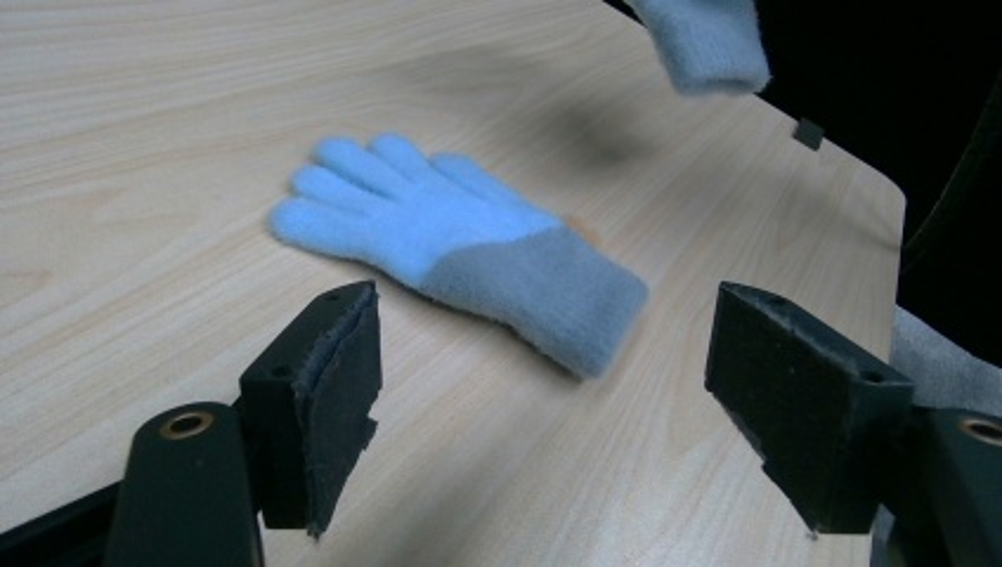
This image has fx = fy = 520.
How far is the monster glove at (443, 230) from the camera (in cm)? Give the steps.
Actual size ≈ 13.1 cm
Opposite edges: (305, 167), (634, 317)
Size in pixels = √((634 − 305)² + (317 − 167)²) = 362 px
Distance from the camera = focal length × actual size ÷ size in pixels = 520 × 13.1 ÷ 362 = 18.8 cm
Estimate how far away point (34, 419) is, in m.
0.117
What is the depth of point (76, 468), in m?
0.114
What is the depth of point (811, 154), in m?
0.373
